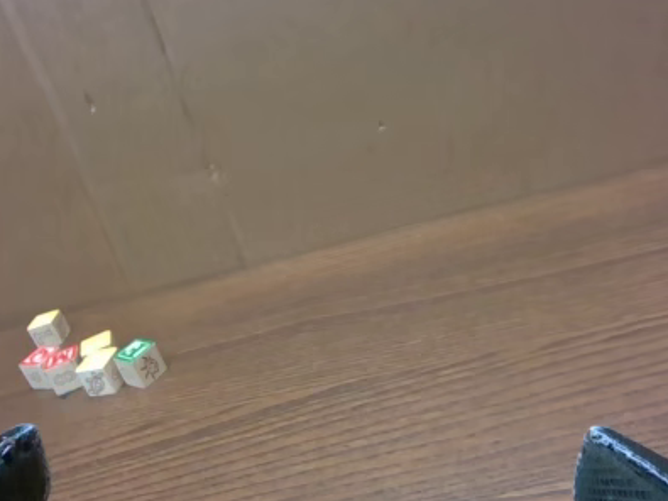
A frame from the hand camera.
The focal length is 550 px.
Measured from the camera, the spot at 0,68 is 56.7 centimetres away.
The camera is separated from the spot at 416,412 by 36.7 centimetres.
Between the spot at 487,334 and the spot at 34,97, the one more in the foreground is the spot at 487,334.
